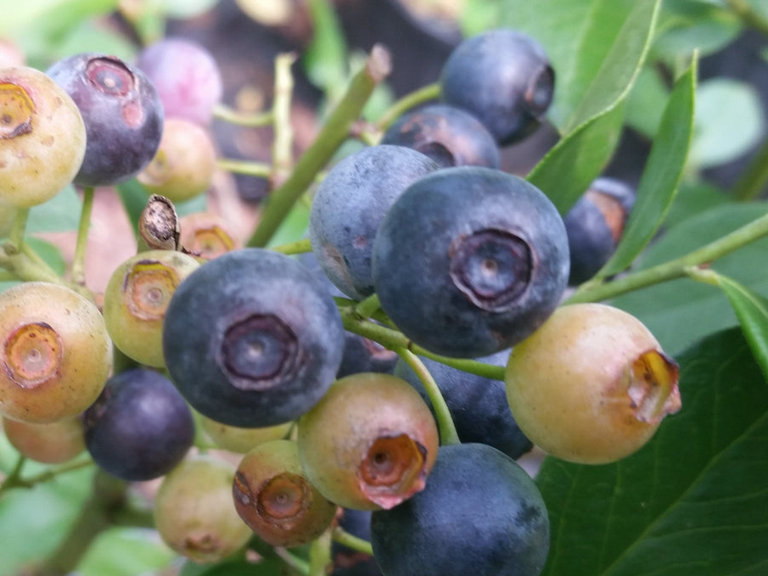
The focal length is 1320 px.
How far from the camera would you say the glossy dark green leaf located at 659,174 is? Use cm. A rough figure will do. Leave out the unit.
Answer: 14
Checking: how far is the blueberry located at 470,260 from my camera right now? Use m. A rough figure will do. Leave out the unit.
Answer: 0.10
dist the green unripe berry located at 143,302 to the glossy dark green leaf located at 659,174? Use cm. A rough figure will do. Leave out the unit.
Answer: 6
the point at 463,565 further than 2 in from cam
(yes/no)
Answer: yes
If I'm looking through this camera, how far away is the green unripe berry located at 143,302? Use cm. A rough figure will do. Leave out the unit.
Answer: 11
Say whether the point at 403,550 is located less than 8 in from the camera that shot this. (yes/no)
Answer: yes
